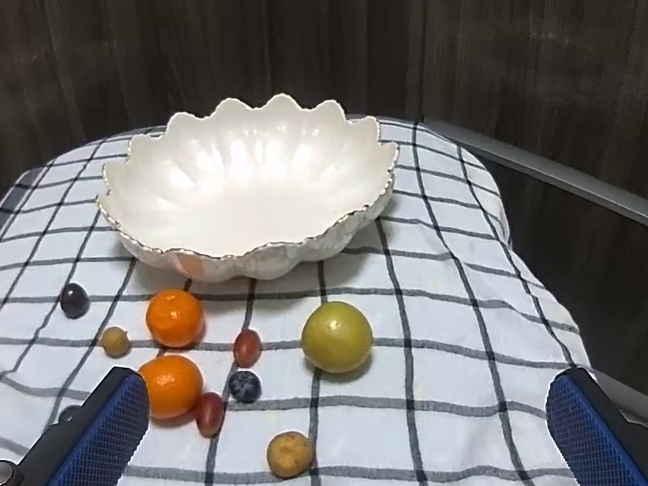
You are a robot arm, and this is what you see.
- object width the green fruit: 0.047 meters
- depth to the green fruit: 0.301 meters
